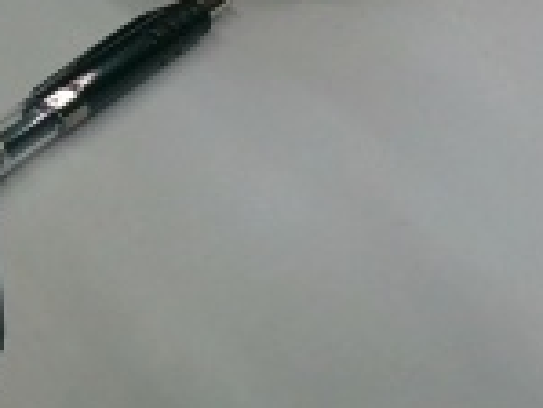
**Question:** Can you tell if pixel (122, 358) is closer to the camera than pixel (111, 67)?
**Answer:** yes

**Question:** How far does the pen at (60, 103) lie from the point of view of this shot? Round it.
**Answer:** about 18 cm

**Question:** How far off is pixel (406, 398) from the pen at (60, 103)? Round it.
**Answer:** about 10 cm

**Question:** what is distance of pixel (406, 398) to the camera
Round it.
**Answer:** about 16 cm

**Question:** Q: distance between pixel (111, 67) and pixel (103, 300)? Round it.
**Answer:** about 6 cm

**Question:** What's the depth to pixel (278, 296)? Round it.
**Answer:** about 17 cm

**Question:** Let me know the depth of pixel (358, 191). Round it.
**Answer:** about 19 cm

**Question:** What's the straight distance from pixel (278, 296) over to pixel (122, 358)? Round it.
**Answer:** about 4 cm

